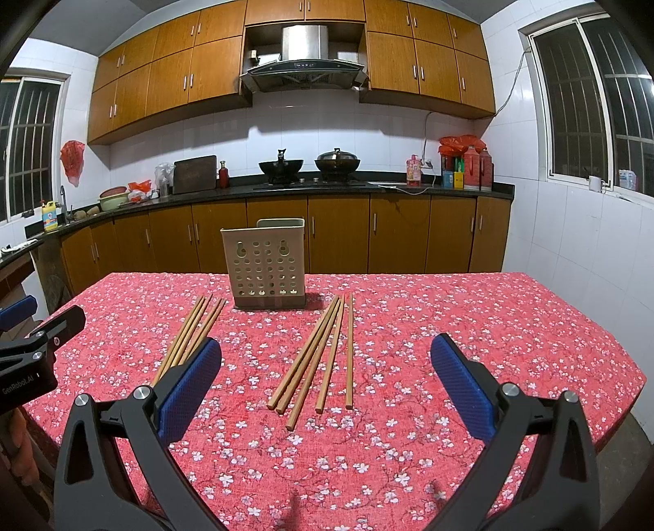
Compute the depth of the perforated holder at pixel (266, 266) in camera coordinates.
39.5 centimetres.
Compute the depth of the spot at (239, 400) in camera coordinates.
23.4 centimetres.
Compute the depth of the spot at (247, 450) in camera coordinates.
17.5 centimetres.
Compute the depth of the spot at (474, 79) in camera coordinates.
135.4 centimetres.
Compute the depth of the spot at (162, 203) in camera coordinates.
140.3 centimetres.
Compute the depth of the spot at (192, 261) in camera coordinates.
154.8 centimetres.
